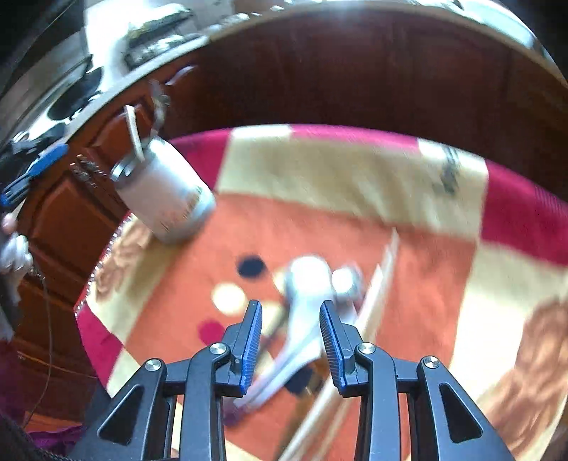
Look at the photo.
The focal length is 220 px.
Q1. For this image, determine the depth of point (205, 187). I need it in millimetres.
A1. 282 mm.

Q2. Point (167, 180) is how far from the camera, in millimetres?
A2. 217 mm.

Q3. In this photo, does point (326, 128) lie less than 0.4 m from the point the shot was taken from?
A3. Yes.

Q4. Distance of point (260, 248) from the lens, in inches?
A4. 9.4 in.

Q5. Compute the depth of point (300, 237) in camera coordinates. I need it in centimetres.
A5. 23.1 cm.

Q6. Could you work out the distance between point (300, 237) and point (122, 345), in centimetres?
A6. 28.3 cm.

